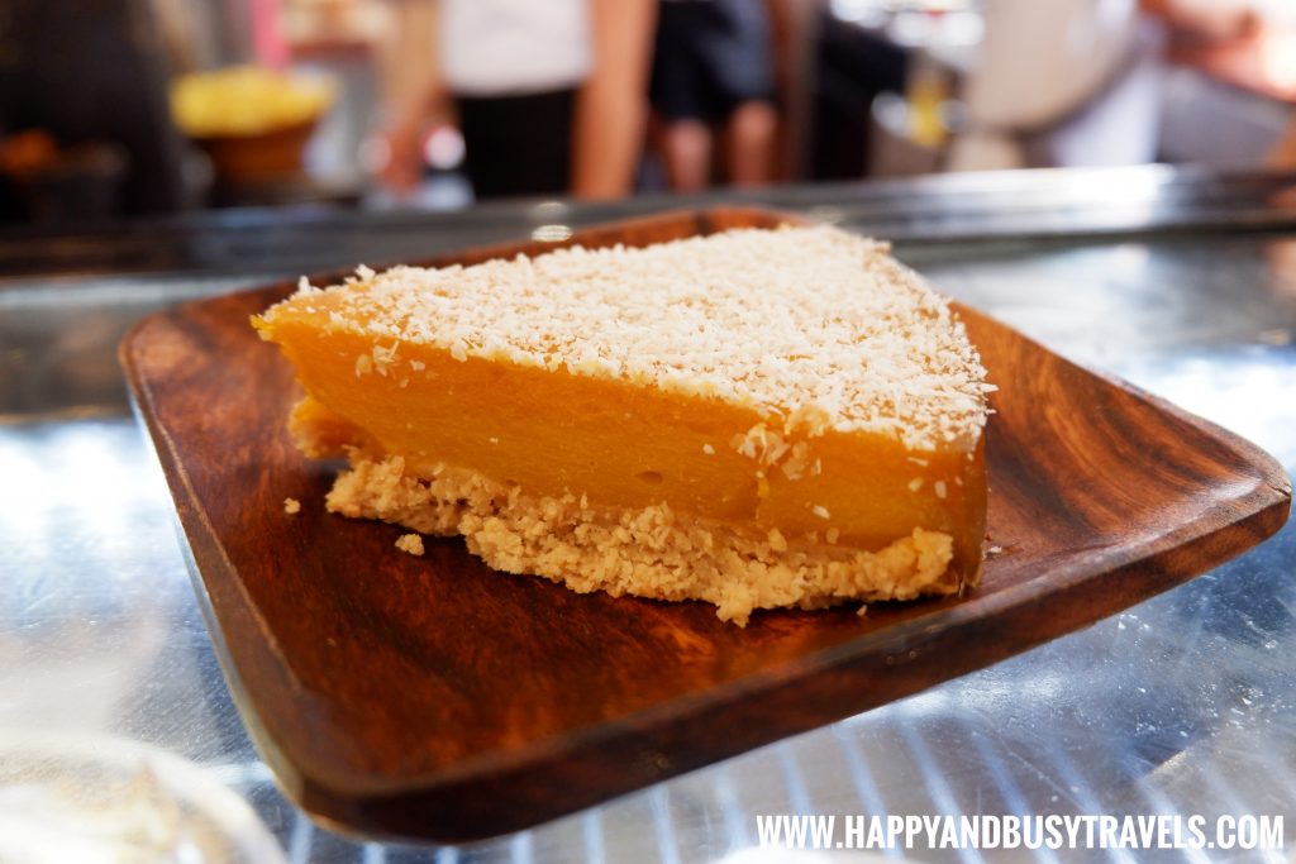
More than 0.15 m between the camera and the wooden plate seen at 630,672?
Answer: yep
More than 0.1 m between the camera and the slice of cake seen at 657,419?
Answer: yep
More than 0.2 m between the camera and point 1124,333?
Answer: yep
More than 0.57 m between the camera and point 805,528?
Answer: nope
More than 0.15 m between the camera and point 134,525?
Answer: yep
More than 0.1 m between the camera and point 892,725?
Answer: yep
